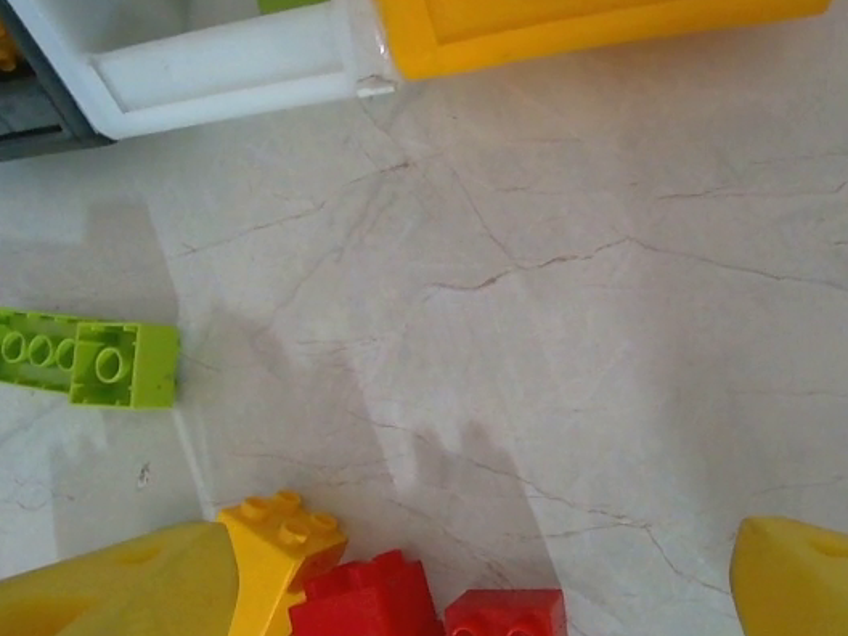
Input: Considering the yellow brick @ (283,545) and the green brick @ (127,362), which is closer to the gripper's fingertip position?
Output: yellow brick
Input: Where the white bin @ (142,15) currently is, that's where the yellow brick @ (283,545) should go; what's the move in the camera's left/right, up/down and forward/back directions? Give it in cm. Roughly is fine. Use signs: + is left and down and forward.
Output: [7, -19, 5]
